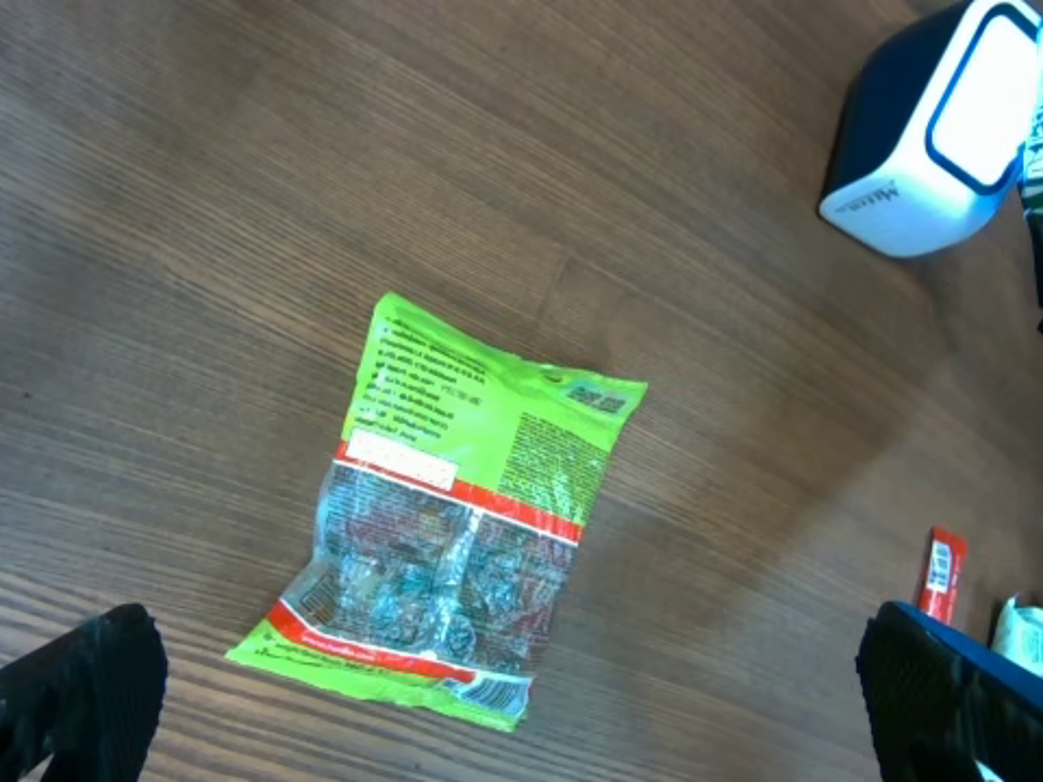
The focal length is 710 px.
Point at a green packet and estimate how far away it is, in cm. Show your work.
Location: (407, 622)
Opposite edges: (370, 697), (499, 352)
Apparent size = √((499 − 370)² + (697 − 352)²) = 368 px
Physical size ≈ 15.8 cm
Distance = focal length × physical size ÷ apparent size = 710 × 15.8 ÷ 368 = 30.5 cm
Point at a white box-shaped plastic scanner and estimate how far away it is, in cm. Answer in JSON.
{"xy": [941, 96], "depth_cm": 36.9}
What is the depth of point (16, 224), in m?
0.26
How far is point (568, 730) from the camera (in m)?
0.36
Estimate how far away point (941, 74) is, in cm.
36.5
